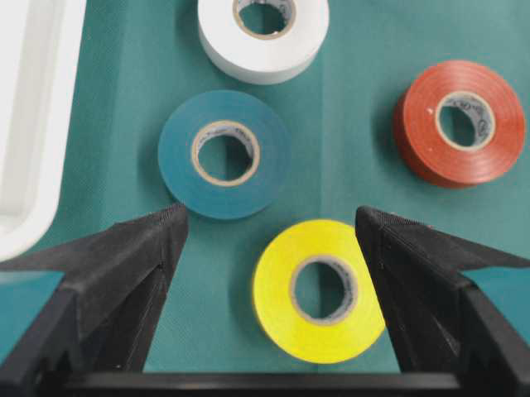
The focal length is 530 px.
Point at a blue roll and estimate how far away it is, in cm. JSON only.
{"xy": [214, 113], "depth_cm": 28.8}
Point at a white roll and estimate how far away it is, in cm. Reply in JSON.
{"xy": [251, 57], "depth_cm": 29.5}
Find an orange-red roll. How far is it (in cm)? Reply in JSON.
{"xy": [462, 84], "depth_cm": 30.8}
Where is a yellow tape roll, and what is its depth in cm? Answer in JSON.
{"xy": [335, 338], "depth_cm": 27.0}
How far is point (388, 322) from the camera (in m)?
0.137
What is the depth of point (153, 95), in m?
0.303
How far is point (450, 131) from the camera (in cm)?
32.1
